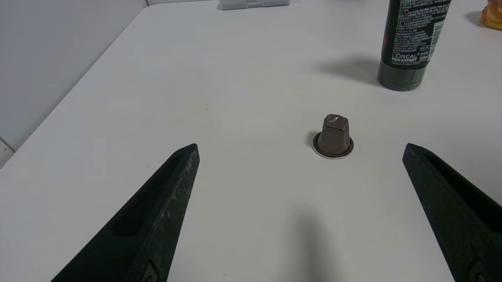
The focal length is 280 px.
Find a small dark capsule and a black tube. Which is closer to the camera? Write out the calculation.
Small dark capsule: pixel (333, 137), depth ≈ 27.5 cm
Black tube: pixel (411, 43), depth ≈ 31.0 cm
Compare the depths: 27.5 < 31.0
Closer: small dark capsule
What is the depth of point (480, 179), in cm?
25.6
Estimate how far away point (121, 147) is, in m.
0.319
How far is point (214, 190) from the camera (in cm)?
26.9
